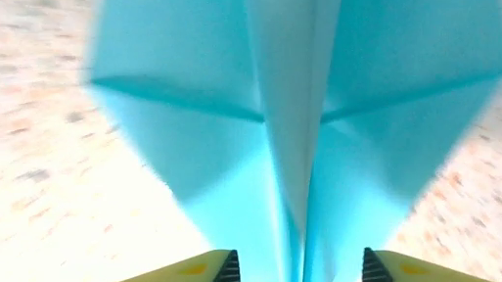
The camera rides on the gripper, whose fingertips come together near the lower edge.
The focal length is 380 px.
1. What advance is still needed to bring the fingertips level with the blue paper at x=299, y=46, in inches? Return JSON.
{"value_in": 1.6}
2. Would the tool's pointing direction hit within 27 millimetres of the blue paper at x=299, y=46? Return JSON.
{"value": false}
